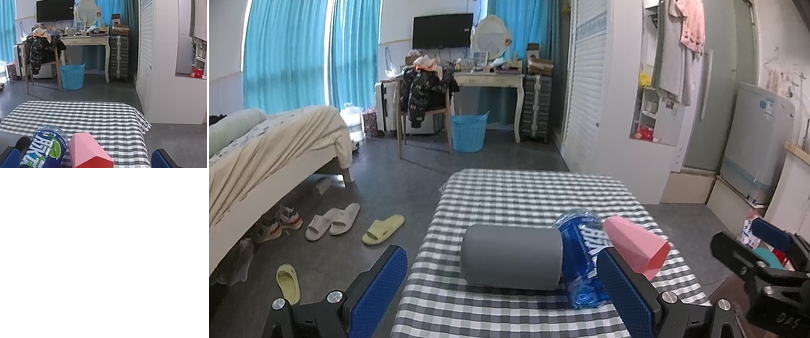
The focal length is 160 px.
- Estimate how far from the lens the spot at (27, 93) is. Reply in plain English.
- The spot at (27, 93) sits about 1.94 meters away.
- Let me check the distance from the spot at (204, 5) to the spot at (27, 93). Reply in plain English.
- Just about 2.21 meters.
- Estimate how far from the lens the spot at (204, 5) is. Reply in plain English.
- Depth: 0.92 meters.
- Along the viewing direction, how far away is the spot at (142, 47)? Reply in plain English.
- 1.71 meters or so.
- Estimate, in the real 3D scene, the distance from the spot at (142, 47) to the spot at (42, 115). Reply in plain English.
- Looks like 1.51 meters.
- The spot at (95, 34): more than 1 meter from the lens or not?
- Yes
